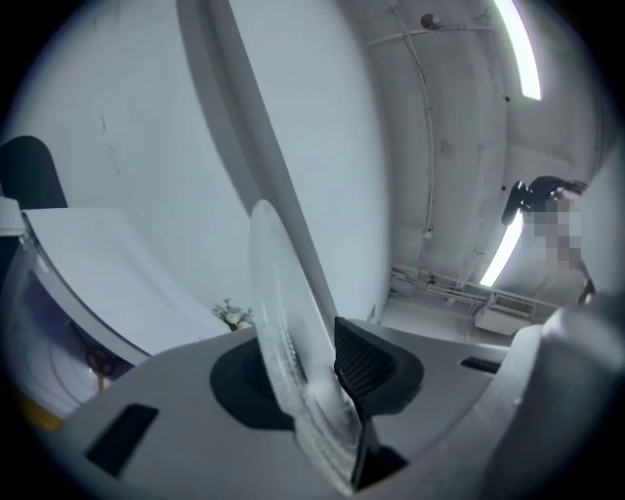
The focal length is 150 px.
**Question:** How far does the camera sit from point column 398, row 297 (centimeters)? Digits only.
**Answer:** 286.4

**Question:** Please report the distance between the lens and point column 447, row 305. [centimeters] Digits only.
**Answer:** 228.1

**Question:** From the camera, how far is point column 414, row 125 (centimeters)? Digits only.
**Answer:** 113.3

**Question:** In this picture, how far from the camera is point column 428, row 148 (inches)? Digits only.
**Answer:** 47.2

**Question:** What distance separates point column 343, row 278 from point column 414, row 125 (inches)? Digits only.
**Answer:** 70.6

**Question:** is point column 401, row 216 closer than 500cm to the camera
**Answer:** yes

